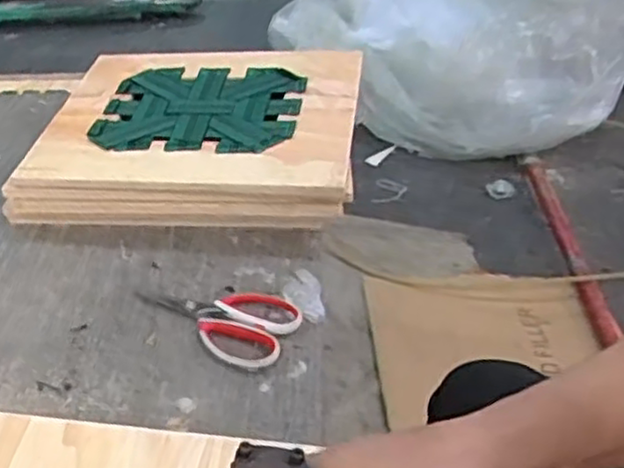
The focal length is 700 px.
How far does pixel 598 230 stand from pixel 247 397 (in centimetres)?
132.0

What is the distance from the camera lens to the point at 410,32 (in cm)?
215.0

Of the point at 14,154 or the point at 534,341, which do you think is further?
the point at 534,341

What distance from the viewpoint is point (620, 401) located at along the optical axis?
1.346ft

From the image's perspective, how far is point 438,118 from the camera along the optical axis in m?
2.009

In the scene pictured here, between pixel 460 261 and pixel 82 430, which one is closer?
pixel 82 430

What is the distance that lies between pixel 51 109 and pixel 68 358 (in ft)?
2.088

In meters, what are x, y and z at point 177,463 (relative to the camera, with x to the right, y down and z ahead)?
(-0.114, 0.192, 0.583)

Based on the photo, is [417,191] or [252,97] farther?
[417,191]

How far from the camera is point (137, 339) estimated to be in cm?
71.8

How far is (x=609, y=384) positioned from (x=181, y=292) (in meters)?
0.470

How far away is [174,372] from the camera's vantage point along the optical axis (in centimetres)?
68.1

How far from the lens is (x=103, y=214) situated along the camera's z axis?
86.1 centimetres

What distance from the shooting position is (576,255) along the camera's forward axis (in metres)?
1.697

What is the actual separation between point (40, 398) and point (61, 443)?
74 millimetres

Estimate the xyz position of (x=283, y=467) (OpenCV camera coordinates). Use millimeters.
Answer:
(-19, 136, 420)

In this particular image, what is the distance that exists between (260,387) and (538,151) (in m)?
1.500

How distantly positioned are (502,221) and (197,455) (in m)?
1.351

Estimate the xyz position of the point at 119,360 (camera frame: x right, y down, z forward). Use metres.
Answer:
(-0.195, 0.128, 0.687)

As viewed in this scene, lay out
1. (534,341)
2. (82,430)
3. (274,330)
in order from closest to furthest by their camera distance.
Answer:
(82,430) < (274,330) < (534,341)

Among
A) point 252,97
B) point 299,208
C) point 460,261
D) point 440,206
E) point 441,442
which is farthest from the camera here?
point 440,206

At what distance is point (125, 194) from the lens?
0.835m

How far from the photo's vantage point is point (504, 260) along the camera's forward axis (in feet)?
5.513
